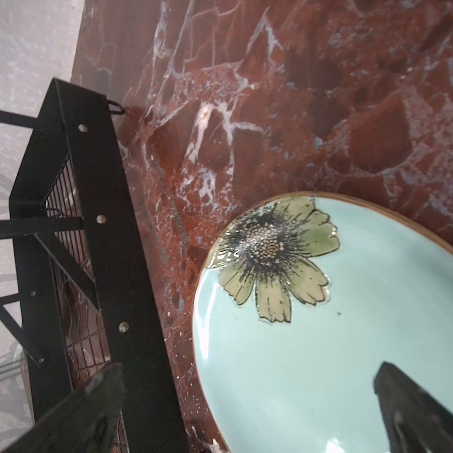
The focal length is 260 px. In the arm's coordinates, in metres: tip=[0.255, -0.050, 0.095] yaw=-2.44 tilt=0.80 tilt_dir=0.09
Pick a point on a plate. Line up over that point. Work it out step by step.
Plate: at (334, 290)
Spot straight below the gripper: (327, 312)
Gap right in the picture: about 0.004 m
Gap up in the picture: about 0.014 m
Picture right, in the arm's axes = (cos(yaw), sin(yaw)) = (cos(-2.44), sin(-2.44)) = (-0.764, -0.645)
Picture up, in the arm's axes = (-sin(yaw), cos(yaw)) = (0.645, -0.764)
Move = gap right * picture right + gap up * picture up = 0.004 * (-0.764, -0.645) + 0.014 * (0.645, -0.764) = (0.006, -0.013) m
New position = tip + move = (0.255, -0.050) + (0.006, -0.013) = (0.261, -0.063) m
Length of the move = sqrt(0.006^2 + (-0.013)^2) = 0.014 m
Lined up to begin with (within 0.02 m)? 0.014 < 0.02, so yes
